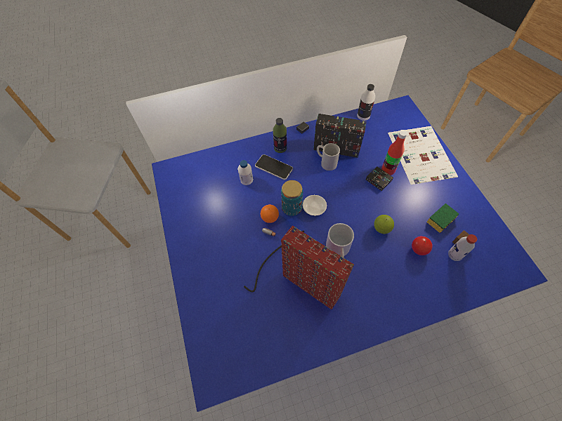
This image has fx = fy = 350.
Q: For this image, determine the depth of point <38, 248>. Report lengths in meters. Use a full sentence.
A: The depth of point <38, 248> is 2.09 m.
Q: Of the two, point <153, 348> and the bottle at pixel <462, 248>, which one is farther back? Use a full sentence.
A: Of point <153, 348> and the bottle at pixel <462, 248>, the camera is farther from point <153, 348>.
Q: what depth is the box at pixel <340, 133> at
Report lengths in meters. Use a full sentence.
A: The camera sees the box at pixel <340, 133> at a depth of 1.44 m.
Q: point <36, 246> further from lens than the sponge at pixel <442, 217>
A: Yes
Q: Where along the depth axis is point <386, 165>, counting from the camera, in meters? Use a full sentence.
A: Along the camera's viewing axis, point <386, 165> is 1.45 m out.
